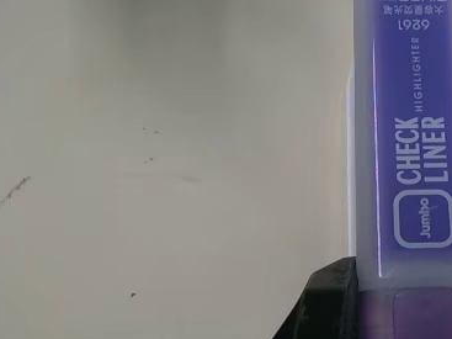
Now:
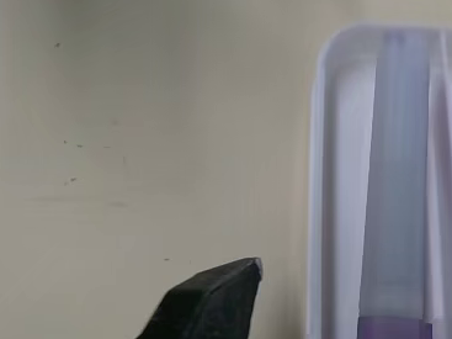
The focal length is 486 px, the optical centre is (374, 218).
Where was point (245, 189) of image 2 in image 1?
[295, 164]
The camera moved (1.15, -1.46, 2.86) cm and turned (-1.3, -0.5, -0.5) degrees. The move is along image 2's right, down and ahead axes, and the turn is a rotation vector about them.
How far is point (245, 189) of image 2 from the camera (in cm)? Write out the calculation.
Same point in image 1: (295, 164)
Lens distortion: small
With the camera's turn undone = (295, 164) rotated by (1.3, 0.5, 0.5) degrees = (300, 152)
Shift in x = 300 − 245 = 55 px
Pixels from centre = 300 − 374 = -74 px
Depth = (focal length × move right − pixels from centre × move ahead) ÷ shift = (486 × 1.15 − (-74) × 2.86) ÷ 55 = (558.9 − (-211.64)) ÷ 55 = 770.54 ÷ 55 = 14.0 cm
